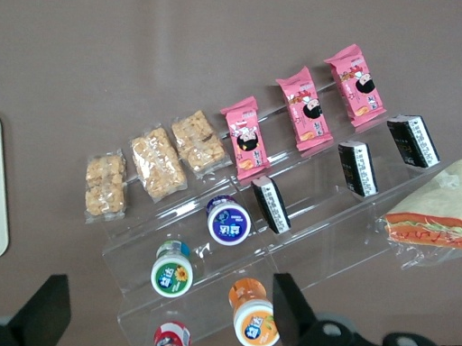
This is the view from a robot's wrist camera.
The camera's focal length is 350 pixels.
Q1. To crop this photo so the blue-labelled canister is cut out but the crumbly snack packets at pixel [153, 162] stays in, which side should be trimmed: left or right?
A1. right

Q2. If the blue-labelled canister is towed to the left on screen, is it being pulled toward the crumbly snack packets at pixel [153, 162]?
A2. yes

